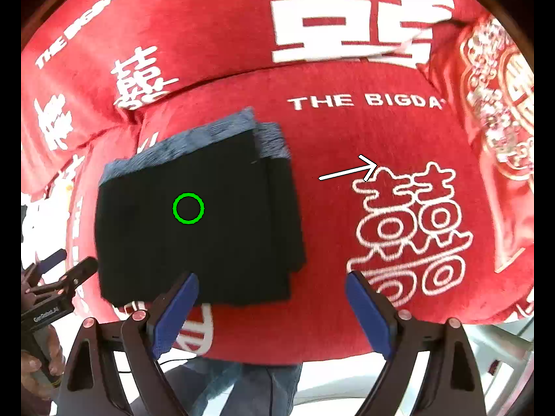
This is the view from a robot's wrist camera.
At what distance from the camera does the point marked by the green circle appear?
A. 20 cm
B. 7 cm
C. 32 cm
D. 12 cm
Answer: A.
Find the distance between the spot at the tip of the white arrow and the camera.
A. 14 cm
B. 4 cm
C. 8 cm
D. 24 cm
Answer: D.
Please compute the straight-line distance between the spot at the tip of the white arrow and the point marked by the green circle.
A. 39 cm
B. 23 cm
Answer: B.
